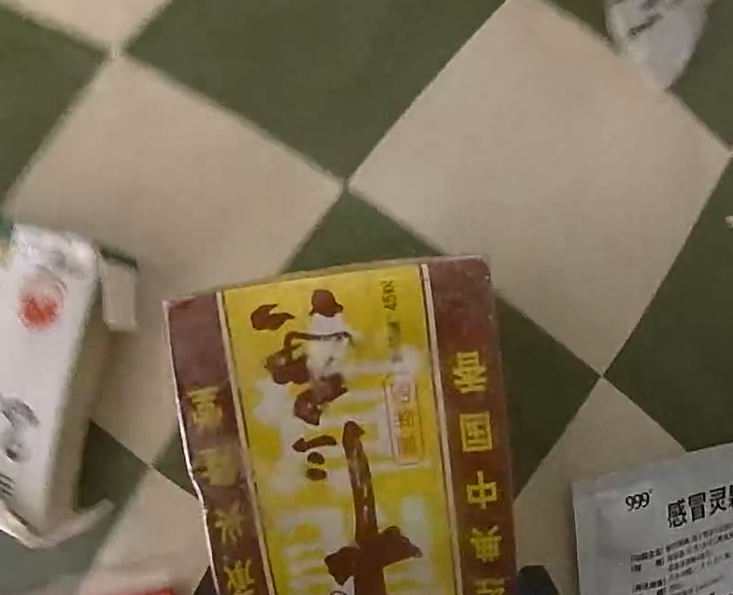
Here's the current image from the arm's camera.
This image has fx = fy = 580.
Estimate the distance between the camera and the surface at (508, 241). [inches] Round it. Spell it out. Six inches
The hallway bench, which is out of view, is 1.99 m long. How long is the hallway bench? The hallway bench is 1.99 m long.
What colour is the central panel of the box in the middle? The central panel is yellow.
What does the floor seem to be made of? Smooth tiles
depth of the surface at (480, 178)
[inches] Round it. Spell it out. Six inches
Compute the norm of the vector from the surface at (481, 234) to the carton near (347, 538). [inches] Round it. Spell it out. Four inches
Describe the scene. Several packages with Chinese writing are on or above a checkered floor. A box with large brush-style characters is in the lower middle, with a white carton to the left and a 999 packet at the lower right. Parts of other items show at the edges.
